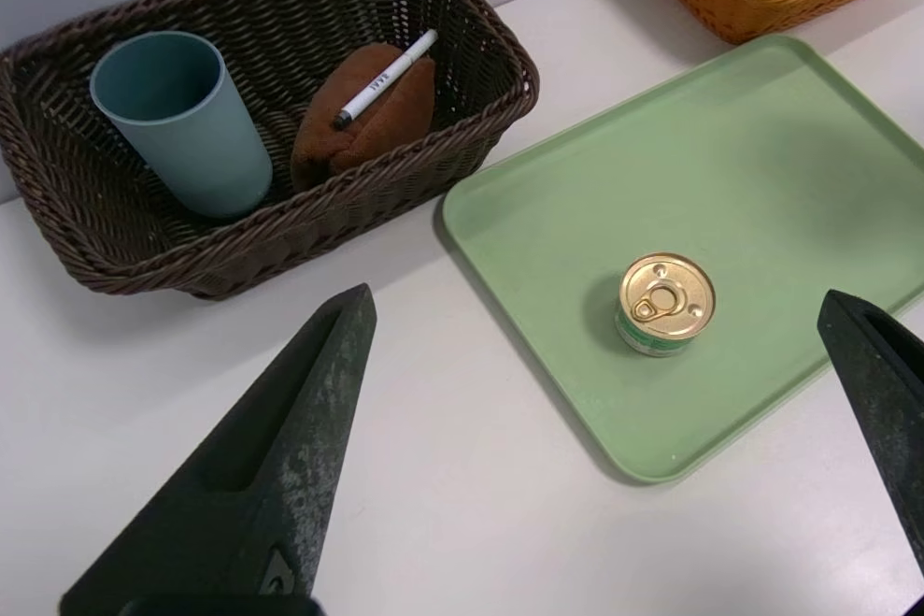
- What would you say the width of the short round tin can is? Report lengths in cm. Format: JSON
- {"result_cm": 7.2}
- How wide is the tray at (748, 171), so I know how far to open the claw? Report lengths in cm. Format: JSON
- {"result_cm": 26.7}
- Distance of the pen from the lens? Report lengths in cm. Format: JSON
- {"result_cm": 42.4}
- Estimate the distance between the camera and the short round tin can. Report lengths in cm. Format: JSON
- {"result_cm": 40.5}
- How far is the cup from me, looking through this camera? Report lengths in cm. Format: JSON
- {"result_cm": 37.7}
